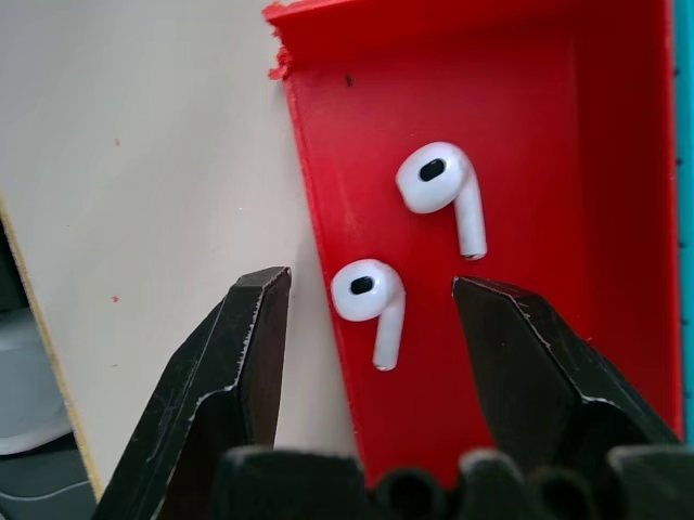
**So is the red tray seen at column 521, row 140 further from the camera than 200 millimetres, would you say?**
No

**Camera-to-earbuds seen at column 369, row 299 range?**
~103 millimetres

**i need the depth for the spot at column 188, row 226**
~115 millimetres

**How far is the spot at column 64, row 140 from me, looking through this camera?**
~112 millimetres

